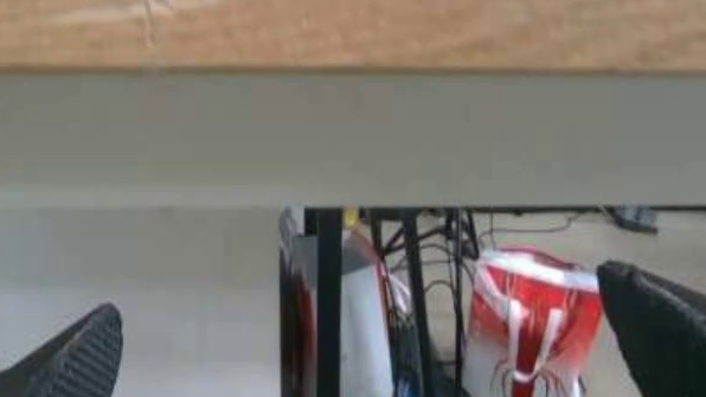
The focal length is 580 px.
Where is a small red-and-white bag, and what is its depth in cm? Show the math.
Position in the image: (527, 352)
Edges: (465, 331), (590, 351)
Size in the image = √((590 − 465)² + (351 − 331)²) = 127 px
Actual size ≈ 27.1 cm
Distance from the camera = focal length × actual size / size in the image = 580 × 27.1 / 127 = 123.8 cm
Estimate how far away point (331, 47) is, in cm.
12.6
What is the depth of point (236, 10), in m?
0.124
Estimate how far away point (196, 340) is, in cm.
83.0
